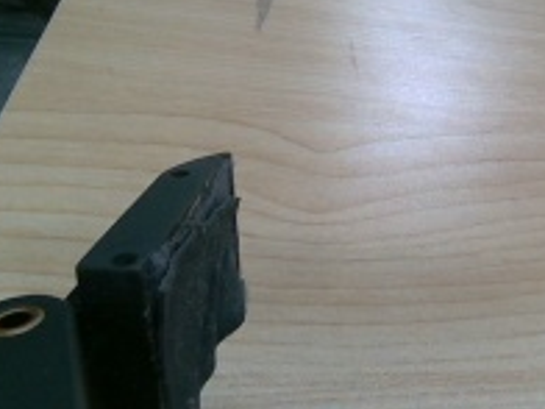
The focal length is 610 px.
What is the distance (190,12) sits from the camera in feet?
0.76

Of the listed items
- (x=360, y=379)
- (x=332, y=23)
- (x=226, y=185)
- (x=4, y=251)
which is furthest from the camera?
(x=332, y=23)

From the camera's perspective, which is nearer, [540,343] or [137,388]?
[137,388]

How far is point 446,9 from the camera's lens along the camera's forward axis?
0.25 meters

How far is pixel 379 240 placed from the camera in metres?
0.16

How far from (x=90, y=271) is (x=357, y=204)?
0.352 ft

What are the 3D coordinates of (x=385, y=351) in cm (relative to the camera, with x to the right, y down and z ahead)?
(2.6, 3.4, 13.7)

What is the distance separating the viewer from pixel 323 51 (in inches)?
8.67

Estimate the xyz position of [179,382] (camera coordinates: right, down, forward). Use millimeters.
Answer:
(-11, 22, 77)

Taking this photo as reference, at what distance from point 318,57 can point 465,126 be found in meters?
0.06

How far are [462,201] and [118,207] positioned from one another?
0.10 metres

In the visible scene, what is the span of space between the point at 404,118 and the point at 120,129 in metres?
0.09

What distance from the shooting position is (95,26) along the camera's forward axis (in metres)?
0.22

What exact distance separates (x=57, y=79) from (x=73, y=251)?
0.07 metres

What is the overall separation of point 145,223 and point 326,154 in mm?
109

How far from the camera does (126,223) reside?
80 millimetres

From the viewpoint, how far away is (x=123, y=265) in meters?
0.07

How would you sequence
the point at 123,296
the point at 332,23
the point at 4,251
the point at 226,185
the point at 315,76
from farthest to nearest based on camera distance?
the point at 332,23
the point at 315,76
the point at 4,251
the point at 226,185
the point at 123,296

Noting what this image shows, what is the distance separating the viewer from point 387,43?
0.23m

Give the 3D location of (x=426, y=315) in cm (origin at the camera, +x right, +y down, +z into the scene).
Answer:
(3.8, 2.7, 14.4)

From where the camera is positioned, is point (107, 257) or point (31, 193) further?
point (31, 193)

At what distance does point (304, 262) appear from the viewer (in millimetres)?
153

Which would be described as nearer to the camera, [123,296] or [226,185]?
[123,296]
